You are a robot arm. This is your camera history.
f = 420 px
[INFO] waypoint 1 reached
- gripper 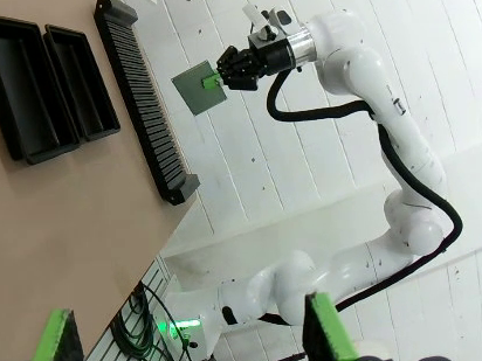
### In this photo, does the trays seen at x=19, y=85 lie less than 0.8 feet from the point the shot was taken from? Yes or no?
no

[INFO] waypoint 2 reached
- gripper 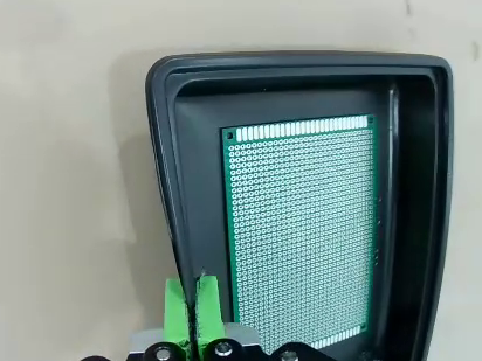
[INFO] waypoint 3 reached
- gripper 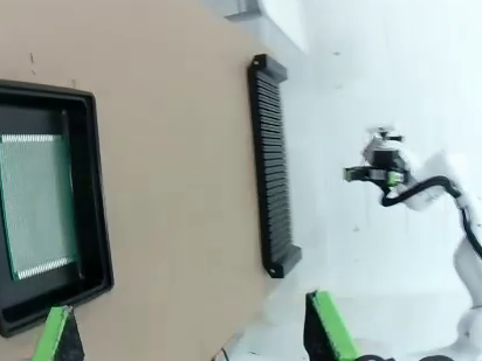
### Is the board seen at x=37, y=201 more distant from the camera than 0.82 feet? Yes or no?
yes

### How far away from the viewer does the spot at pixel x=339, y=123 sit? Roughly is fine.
Roughly 7 feet.

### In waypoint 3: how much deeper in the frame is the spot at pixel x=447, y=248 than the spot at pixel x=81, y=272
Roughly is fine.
Estimated 5 feet.

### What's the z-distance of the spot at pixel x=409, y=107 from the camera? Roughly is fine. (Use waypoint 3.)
Around 6 feet.

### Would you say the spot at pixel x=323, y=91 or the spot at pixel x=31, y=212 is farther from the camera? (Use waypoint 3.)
That's the spot at pixel x=323, y=91.

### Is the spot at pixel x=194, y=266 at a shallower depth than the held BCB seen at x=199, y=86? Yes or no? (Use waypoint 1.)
no

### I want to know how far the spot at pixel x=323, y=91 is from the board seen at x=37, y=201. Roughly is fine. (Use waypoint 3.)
Close to 6 feet.

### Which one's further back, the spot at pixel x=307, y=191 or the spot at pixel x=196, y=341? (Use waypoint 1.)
the spot at pixel x=307, y=191

